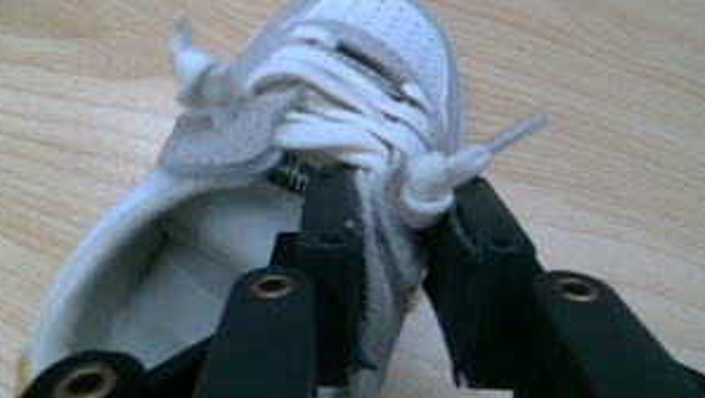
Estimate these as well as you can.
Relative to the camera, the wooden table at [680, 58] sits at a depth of 211 mm.
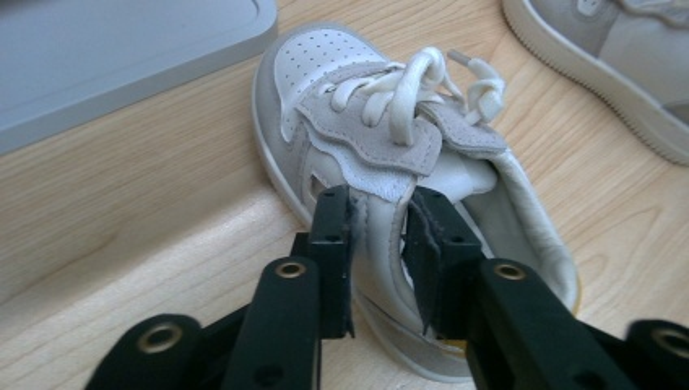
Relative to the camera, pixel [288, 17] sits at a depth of 204 mm.
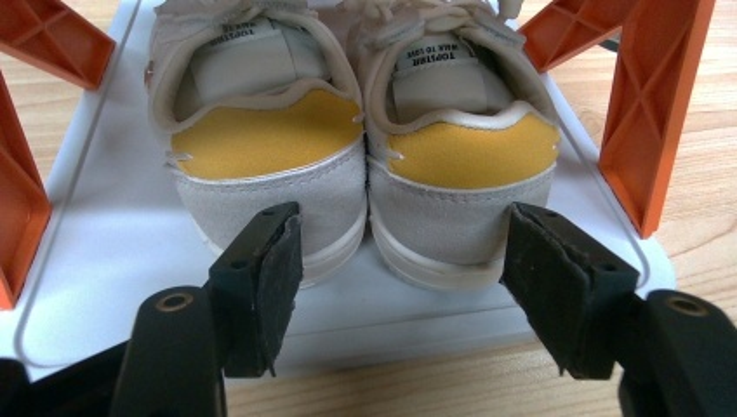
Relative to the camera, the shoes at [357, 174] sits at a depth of 97 mm.
